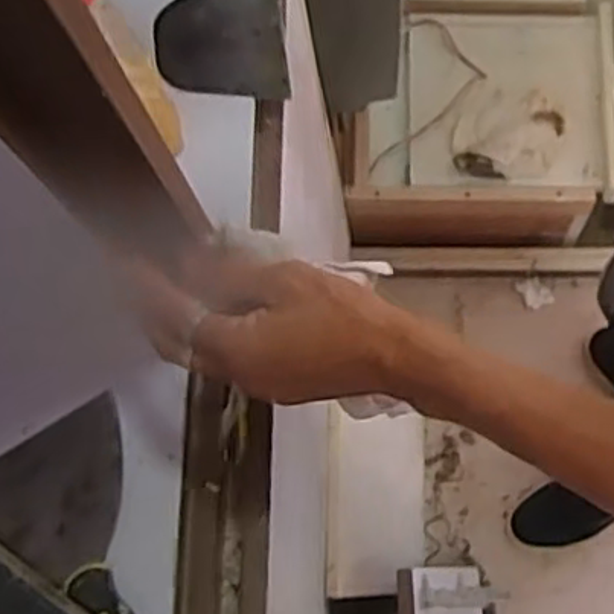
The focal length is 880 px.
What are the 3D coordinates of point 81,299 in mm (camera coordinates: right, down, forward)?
(-154, -4, 649)

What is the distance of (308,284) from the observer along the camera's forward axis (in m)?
0.447

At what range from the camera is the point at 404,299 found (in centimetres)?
136.7

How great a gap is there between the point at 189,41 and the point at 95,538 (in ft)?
1.207

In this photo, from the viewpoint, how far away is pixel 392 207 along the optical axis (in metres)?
1.308

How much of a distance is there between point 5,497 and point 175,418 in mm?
118

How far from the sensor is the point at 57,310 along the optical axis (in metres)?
0.647

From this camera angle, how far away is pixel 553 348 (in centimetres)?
136.7

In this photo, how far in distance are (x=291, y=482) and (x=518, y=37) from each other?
827 mm

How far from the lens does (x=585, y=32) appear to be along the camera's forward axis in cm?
134.4

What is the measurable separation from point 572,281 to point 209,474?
904 millimetres

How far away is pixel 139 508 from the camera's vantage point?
1.977 feet

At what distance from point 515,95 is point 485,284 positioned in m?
0.291

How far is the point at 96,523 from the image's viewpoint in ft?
1.976

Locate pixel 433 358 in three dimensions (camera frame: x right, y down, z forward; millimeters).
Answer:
(62, 26, 425)

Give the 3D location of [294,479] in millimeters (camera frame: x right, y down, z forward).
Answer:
(-10, 177, 905)

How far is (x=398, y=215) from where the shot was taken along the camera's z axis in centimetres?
132.1

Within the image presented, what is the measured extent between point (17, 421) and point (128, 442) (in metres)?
0.085
